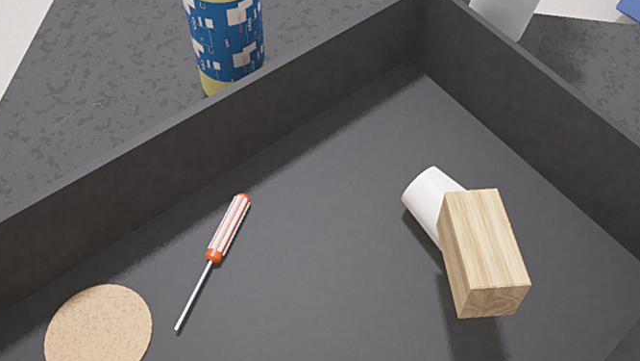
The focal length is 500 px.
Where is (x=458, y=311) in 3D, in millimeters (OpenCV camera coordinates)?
(110, 103, 394)

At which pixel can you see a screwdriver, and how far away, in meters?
(220, 242), 0.487 meters

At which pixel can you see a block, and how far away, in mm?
[480, 254], 375 mm

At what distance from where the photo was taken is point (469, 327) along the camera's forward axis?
1.552 feet

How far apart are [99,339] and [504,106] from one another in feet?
1.53

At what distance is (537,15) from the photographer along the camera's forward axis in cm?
69.9

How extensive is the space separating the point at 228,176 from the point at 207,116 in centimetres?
10.6

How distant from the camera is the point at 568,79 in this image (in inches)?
25.29

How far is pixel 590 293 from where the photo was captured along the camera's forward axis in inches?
19.53

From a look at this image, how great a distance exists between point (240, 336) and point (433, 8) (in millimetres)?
399

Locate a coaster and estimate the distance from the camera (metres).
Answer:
(98, 336), 0.450 metres

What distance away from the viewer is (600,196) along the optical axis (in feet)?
1.68

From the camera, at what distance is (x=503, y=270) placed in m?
0.37

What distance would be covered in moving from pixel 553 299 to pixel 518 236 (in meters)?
0.07

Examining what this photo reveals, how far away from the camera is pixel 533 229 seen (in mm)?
528

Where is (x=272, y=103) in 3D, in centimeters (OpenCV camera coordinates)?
(-4.7, -7.7, 50.4)

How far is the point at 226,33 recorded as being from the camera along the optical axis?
495 mm
